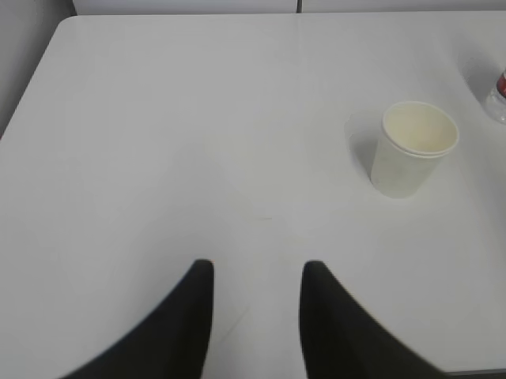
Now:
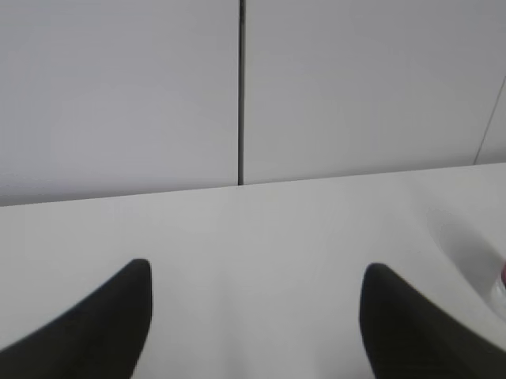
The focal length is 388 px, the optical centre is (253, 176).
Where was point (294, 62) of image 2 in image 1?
out of view
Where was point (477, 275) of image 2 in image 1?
[480, 85]
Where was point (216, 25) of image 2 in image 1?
out of view
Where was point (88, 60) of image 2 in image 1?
out of view
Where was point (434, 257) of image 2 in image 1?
[449, 72]
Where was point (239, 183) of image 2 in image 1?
[297, 10]
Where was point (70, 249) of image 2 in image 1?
[168, 52]
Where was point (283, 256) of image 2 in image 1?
[328, 66]
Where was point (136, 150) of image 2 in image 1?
out of view
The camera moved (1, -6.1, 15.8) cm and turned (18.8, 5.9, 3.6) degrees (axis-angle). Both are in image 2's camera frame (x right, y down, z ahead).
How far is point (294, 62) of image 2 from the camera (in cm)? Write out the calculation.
Same point in image 1: out of view, so can't triangulate
Depth by eye: about 49.9 cm
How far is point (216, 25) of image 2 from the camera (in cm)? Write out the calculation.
Same point in image 1: out of view, so can't triangulate
Depth by eye: about 45.7 cm
